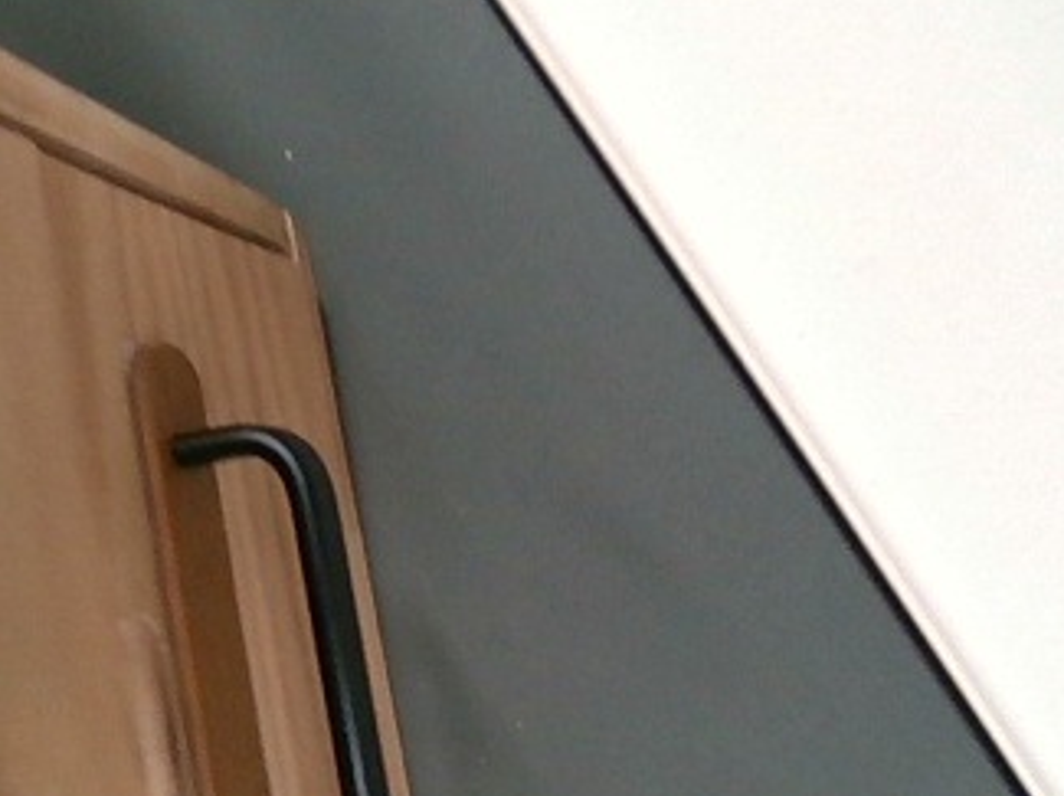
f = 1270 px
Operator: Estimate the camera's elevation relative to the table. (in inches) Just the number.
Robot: 15.3
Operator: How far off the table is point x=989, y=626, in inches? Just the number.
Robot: 0.0
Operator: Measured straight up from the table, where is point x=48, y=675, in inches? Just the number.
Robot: 7.9
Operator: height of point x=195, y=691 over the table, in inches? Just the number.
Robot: 5.8
